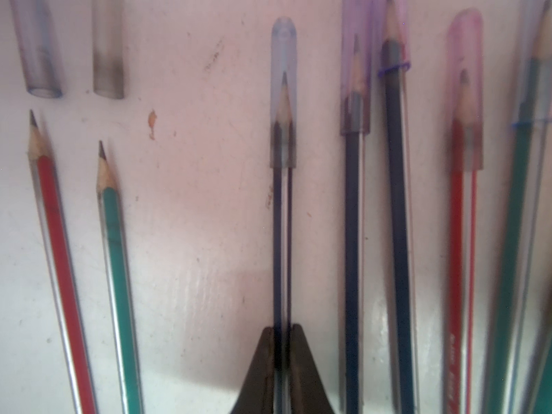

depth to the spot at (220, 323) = 101 mm.
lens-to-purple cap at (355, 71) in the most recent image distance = 83 mm.
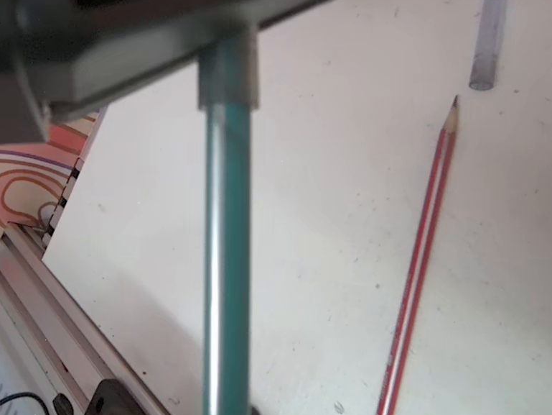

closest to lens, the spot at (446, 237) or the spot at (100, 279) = The spot at (446, 237).
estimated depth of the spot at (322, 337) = 282 mm.
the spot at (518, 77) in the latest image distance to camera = 260 mm.
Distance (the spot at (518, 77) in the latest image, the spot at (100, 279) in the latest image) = 309 mm.
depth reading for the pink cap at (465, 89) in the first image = 77 mm.
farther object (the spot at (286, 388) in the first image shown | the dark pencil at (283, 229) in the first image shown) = The dark pencil at (283, 229) in the first image shown.
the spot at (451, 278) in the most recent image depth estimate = 257 mm.
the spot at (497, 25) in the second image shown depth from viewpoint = 267 mm.
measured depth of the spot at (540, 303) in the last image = 239 mm.
